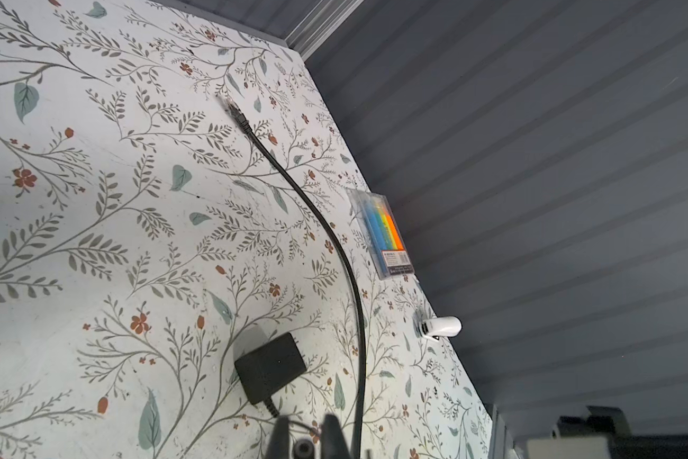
### Determine how far the end effector tips are from the small round plug near [302, 457]. Roughly is fine.
approx. 1 cm

